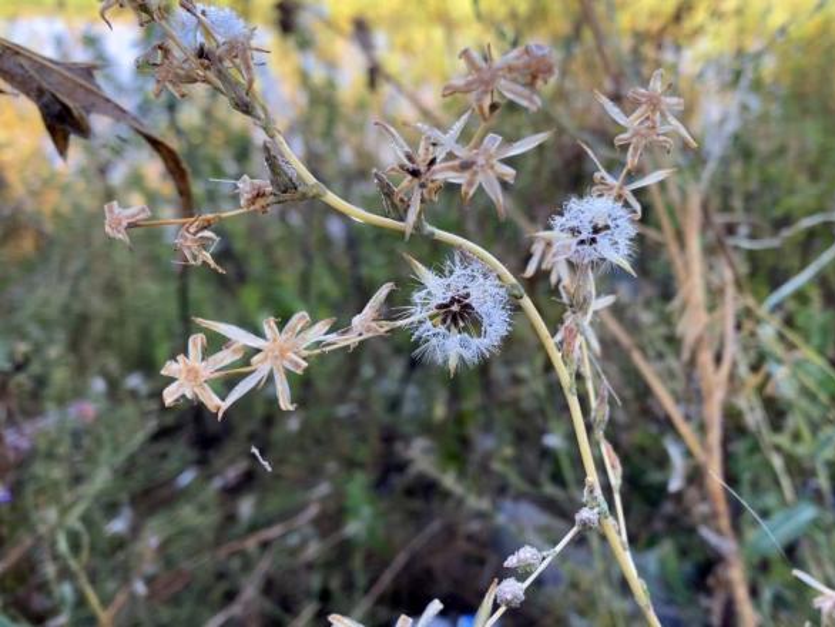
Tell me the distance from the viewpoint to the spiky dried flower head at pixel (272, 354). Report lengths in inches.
Estimated at 9.6 inches.
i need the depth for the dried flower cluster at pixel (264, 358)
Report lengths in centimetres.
24.4 centimetres or so.
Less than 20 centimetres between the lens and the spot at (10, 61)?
no
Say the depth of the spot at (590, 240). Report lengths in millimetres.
About 250 millimetres.
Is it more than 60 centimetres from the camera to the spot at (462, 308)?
no
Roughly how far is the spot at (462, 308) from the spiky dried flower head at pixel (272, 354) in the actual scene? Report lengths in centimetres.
Roughly 3.0 centimetres.
